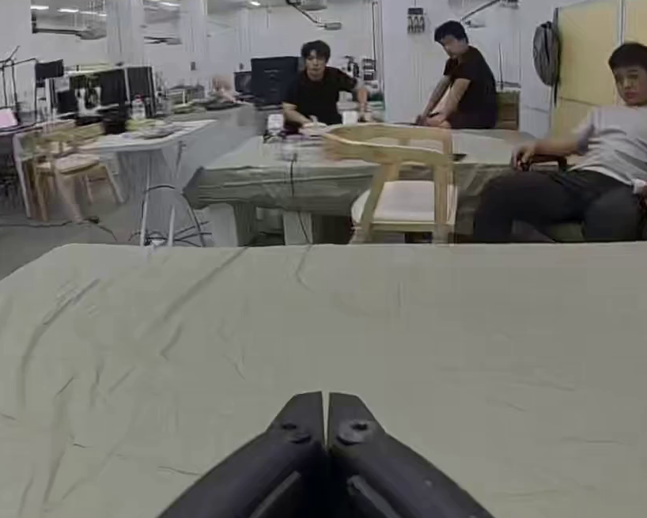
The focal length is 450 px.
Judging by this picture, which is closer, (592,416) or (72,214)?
(592,416)

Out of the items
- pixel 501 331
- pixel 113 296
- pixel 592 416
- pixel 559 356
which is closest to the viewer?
pixel 592 416

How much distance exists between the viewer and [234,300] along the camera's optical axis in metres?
0.915

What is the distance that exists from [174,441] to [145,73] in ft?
23.742

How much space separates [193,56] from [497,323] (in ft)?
25.524

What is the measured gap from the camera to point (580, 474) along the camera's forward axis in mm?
446

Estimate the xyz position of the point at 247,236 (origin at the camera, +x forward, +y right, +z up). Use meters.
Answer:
(2.481, -0.426, 0.124)

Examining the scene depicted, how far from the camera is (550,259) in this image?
38.93 inches

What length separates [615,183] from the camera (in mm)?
1327

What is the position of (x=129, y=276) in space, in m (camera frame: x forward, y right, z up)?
(1.031, -0.472, -0.050)

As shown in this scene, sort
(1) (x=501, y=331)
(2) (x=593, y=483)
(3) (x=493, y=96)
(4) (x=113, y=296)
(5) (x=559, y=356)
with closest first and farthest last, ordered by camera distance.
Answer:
(2) (x=593, y=483)
(5) (x=559, y=356)
(1) (x=501, y=331)
(4) (x=113, y=296)
(3) (x=493, y=96)

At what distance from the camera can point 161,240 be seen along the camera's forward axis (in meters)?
2.141

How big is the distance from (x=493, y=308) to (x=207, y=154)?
190.3 centimetres

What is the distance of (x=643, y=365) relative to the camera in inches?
23.59

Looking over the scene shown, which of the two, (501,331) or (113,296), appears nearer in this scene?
(501,331)

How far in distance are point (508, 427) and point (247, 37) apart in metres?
8.054

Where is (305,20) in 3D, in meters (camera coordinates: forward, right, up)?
(7.047, -0.330, 4.117)

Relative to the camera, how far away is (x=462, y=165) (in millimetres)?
1910

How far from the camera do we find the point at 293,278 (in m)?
0.992

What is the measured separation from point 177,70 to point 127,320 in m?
7.513

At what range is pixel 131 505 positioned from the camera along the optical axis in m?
0.456

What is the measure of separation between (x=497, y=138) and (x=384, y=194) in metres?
1.371

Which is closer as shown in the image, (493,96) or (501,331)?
(501,331)
